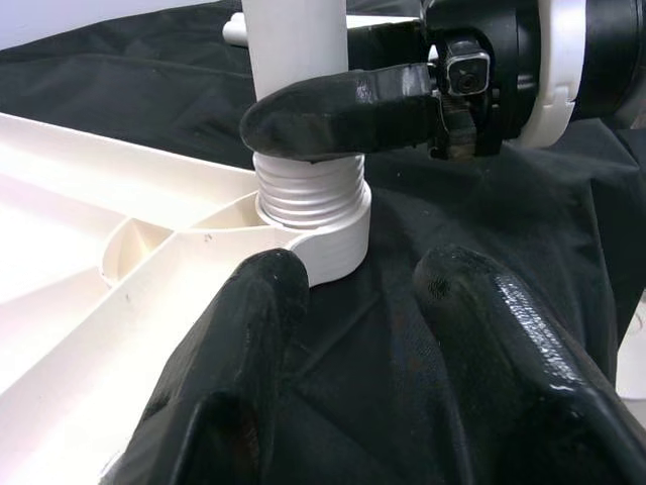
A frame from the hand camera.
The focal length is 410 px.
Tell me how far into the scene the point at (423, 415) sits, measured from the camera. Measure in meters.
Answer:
0.152 m
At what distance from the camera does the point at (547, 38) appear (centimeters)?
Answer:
12.1 cm
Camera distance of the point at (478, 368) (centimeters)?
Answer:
6.8 cm
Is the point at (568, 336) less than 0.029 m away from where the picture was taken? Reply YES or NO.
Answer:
NO
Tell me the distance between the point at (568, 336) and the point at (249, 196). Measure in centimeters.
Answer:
13.8 cm
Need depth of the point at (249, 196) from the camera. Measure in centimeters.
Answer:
17.7 cm
